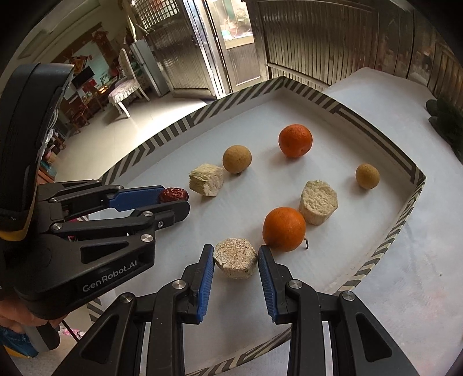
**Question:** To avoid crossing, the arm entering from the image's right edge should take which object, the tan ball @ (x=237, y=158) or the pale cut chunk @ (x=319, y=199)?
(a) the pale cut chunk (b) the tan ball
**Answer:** (a) the pale cut chunk

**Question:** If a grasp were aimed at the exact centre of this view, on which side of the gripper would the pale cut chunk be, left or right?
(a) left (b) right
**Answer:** (b) right

